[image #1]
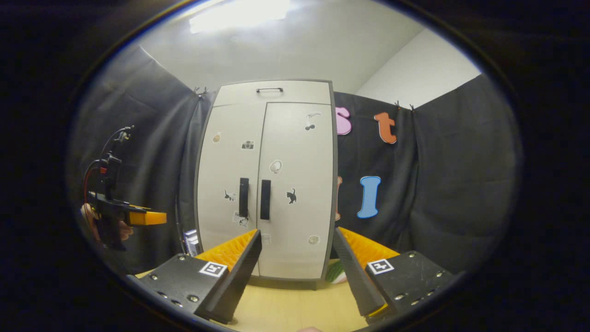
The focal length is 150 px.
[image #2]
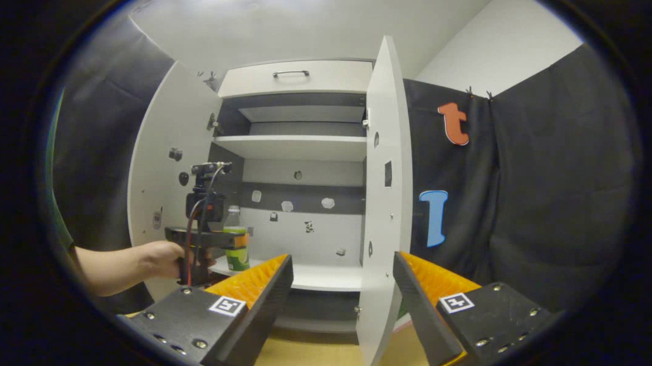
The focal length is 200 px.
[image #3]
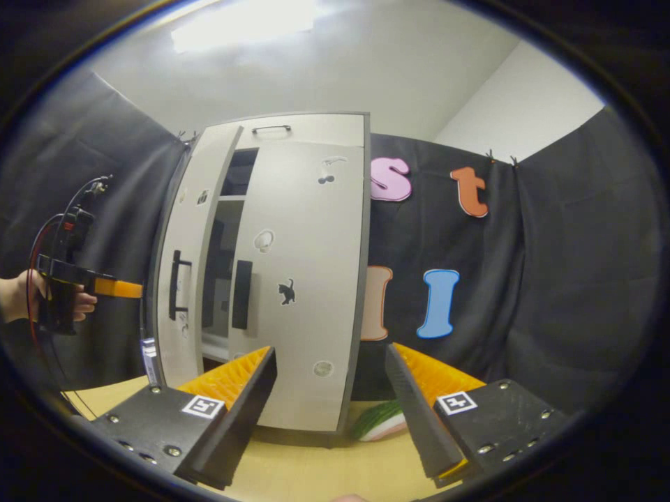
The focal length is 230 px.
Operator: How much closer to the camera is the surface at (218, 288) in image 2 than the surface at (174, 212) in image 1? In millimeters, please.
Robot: 681 mm.
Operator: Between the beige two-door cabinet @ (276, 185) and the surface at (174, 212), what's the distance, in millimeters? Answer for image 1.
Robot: 919 mm.
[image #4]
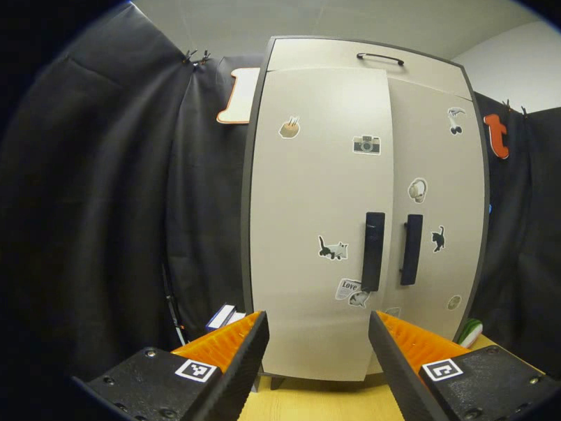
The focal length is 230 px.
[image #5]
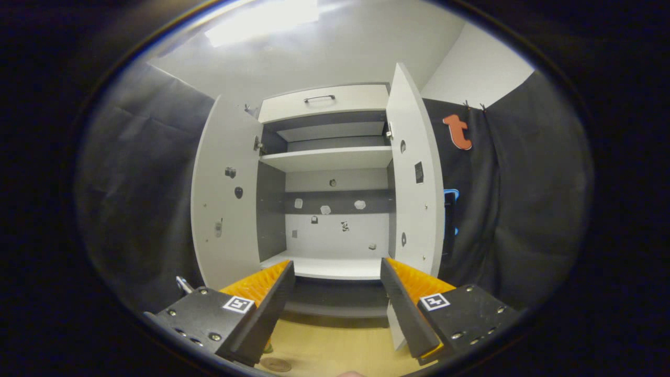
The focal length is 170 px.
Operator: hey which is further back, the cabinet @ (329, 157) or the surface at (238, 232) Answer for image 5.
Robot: The cabinet @ (329, 157).
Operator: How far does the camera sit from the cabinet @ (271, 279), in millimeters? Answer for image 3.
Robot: 443 mm.
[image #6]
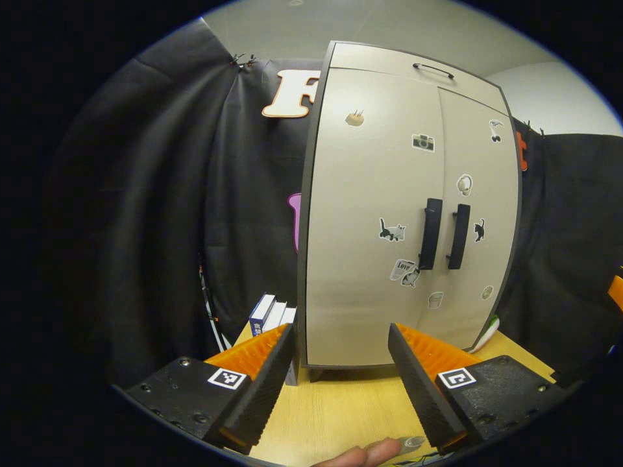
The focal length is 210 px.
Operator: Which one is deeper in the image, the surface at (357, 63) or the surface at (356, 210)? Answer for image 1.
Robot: The surface at (357, 63).
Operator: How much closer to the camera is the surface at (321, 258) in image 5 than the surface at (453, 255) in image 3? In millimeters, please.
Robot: 109 mm.
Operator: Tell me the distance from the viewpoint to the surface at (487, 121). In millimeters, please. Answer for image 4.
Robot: 561 mm.
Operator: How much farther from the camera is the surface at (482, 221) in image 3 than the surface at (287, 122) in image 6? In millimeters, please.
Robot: 182 mm.
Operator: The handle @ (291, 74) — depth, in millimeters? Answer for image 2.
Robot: 522 mm.
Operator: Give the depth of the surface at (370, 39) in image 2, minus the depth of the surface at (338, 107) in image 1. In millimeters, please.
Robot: 538 mm.
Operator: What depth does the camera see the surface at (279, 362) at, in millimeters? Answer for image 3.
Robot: 409 mm.
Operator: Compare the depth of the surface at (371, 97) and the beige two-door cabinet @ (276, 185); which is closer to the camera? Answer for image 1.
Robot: The beige two-door cabinet @ (276, 185).
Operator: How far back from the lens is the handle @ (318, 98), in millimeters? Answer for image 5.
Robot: 537 mm.
